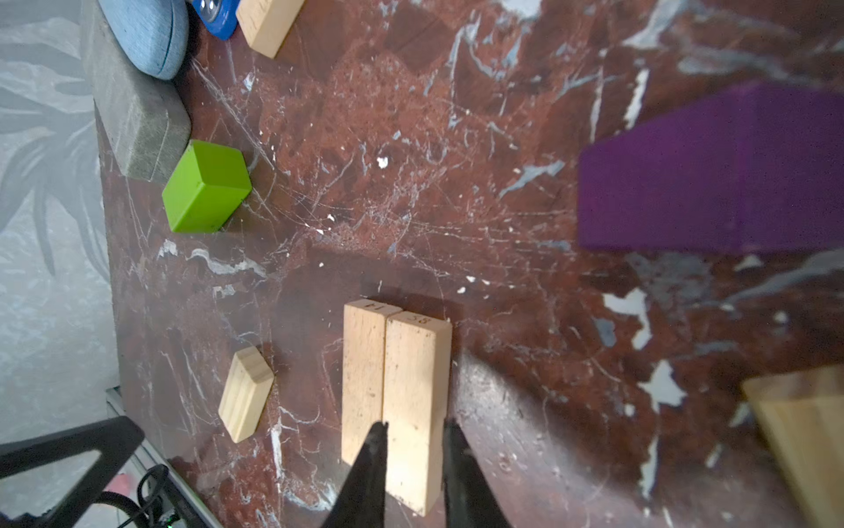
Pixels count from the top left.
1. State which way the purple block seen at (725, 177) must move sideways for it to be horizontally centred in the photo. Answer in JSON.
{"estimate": "left"}
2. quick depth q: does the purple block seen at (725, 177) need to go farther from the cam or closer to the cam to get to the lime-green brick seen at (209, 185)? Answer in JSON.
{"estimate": "farther"}
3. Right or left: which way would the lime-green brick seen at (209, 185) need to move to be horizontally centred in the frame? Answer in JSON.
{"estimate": "right"}
